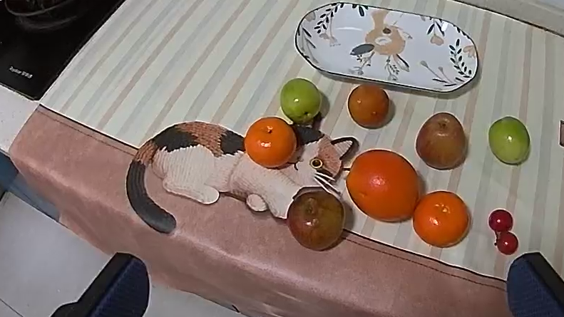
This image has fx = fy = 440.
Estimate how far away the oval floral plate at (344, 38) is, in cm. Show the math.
Physical size: about 27.9 cm
Opposite edges: (297, 30), (478, 63)
Apparent size = sqrt((478 - 297)^2 + (63 - 30)^2) = 184 px
Distance = focal length * physical size / apparent size = 440 * 27.9 / 184 = 66.7 cm
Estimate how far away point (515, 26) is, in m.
0.717
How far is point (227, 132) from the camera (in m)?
0.574
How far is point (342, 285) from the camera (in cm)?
46.2
